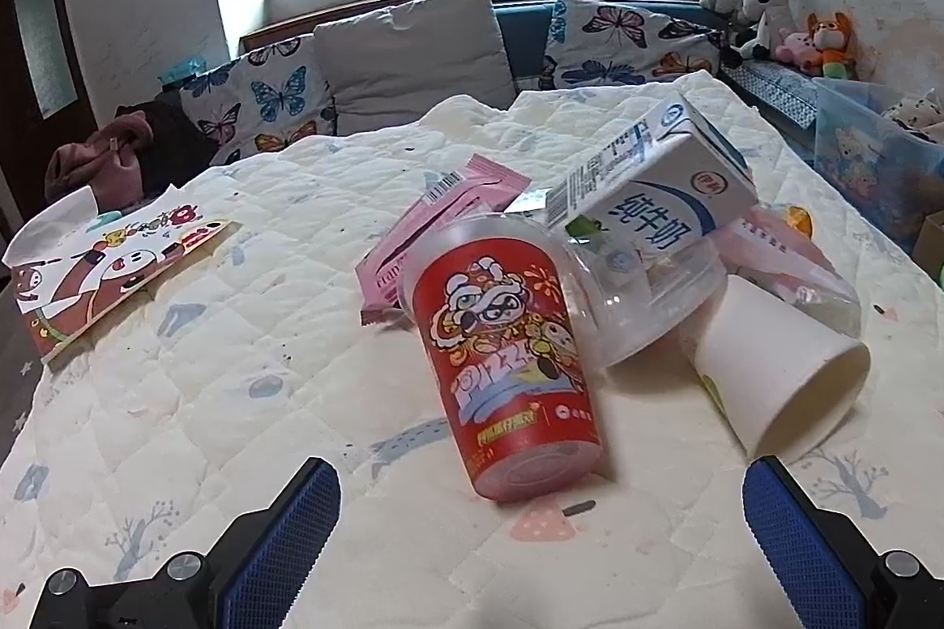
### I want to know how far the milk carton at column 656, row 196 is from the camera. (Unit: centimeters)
approx. 24.3 cm

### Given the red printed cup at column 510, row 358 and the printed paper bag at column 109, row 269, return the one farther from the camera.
the printed paper bag

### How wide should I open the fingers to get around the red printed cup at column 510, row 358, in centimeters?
approx. 6.3 cm

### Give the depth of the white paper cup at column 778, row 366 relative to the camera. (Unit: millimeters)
approx. 190 mm

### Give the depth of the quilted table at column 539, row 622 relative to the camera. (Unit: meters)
approx. 0.173 m

